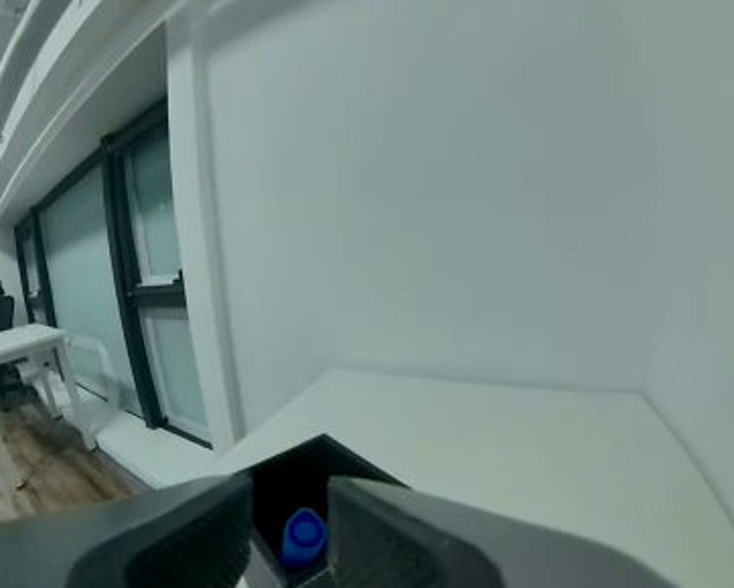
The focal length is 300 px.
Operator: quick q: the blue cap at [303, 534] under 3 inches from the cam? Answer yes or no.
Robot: no
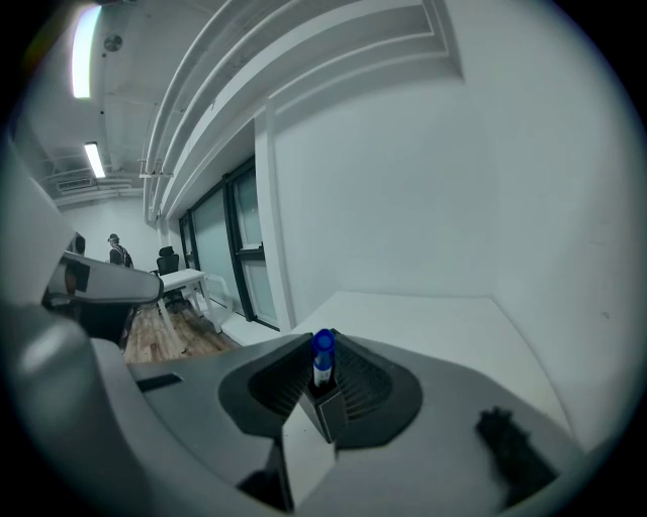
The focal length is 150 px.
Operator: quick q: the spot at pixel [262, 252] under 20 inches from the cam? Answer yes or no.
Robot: no
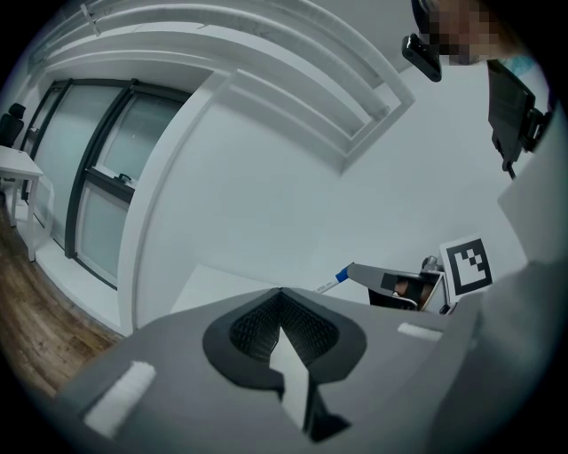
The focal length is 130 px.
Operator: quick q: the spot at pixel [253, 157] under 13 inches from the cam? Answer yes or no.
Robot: no
